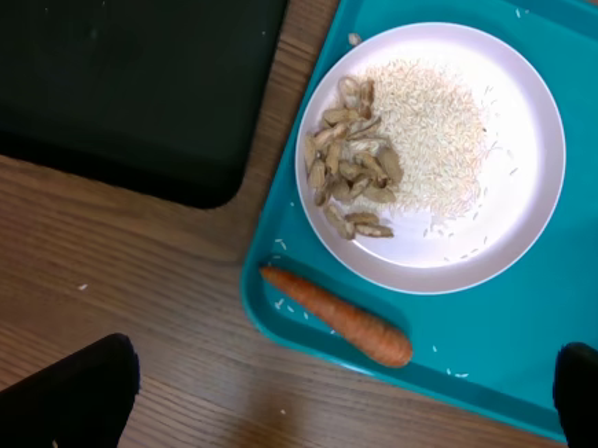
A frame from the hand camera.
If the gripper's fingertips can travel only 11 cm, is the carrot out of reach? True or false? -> true
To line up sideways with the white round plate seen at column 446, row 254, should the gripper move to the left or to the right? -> right
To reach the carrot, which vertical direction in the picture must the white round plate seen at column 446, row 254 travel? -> down
